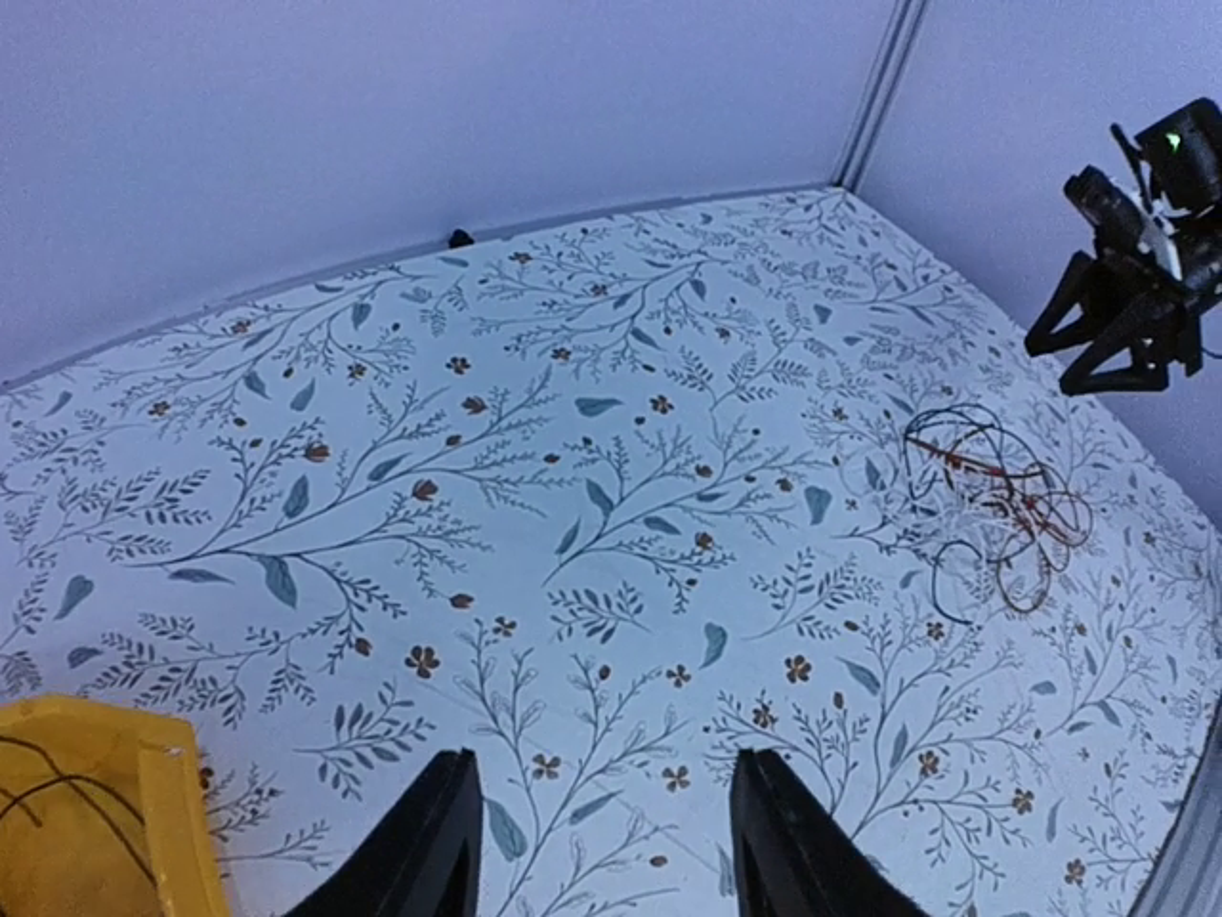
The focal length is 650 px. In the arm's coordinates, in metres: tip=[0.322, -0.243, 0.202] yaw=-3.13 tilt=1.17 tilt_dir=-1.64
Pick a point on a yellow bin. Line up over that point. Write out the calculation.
Yellow bin: pixel (104, 822)
Where the gripper would land: (516, 865)
Error right in the image ≈ -0.197 m
Error up in the image ≈ -0.020 m, after correcting for the viewing angle (in raw pixels, the point is above the landing spot)
Image right, in the arm's axes = (cos(yaw), sin(yaw)) = (cos(-3.13), sin(-3.13)) = (-1.000, -0.012)
Image up, in the arm's axes = (-sin(yaw), cos(yaw)) = (0.012, -1.000)
Move = error right × image right + error up × image up = -0.197 × (-1.000, -0.012) + (-0.020) × (0.012, -1.000) = (0.197, 0.022) m
New position = tip + move = (0.322, -0.243) + (0.197, 0.022) = (0.519, -0.221) m
Distance to move = √(0.197² + 0.022²) = 0.198 m
Lined up before moving (within 0.02 m)? 0.198 ≥ 0.02, so no
